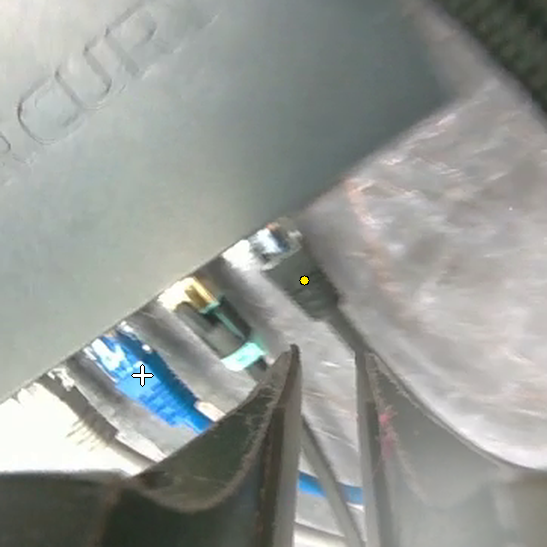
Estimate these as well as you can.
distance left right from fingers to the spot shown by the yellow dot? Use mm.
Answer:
Left by 7 mm.
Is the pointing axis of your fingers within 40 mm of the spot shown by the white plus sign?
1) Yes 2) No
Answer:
2
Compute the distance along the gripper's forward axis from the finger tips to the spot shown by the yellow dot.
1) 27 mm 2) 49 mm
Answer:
1
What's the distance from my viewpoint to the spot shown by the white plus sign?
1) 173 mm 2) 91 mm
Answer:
1
